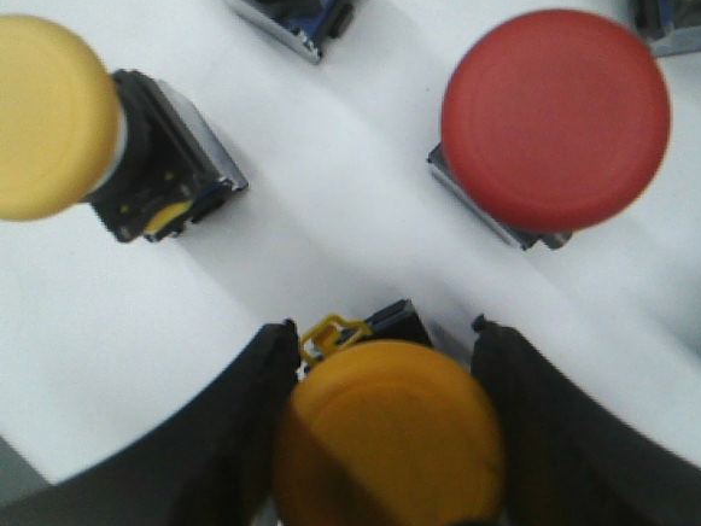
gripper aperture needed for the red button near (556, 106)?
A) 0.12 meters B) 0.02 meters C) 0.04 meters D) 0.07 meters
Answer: C)
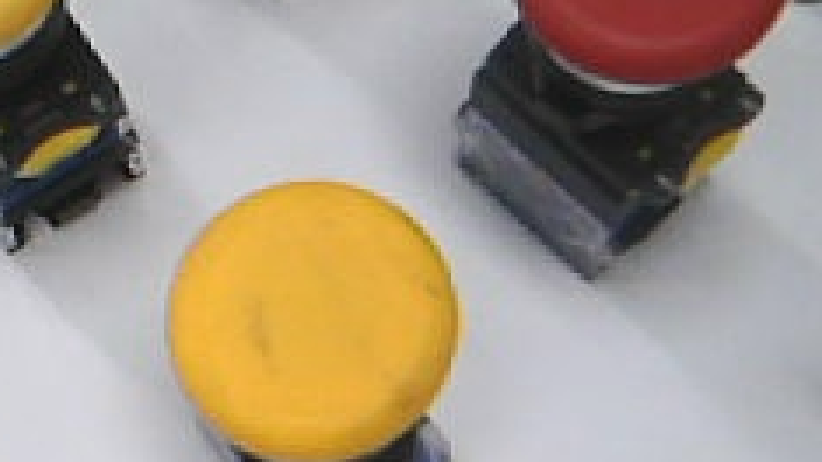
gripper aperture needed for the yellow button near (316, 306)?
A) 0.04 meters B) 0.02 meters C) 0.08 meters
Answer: A)
